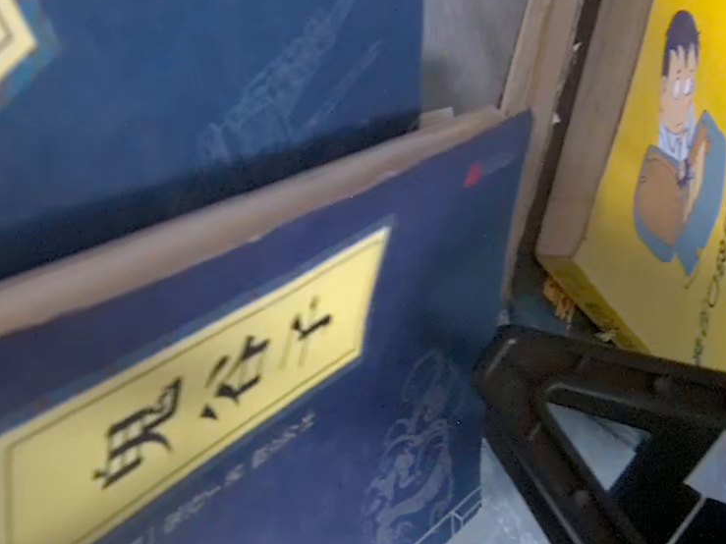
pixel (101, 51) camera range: 0.080 m
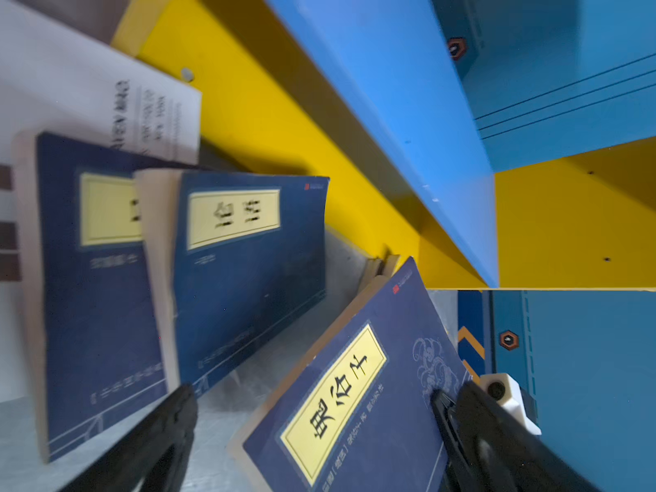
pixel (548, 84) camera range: 0.547 m
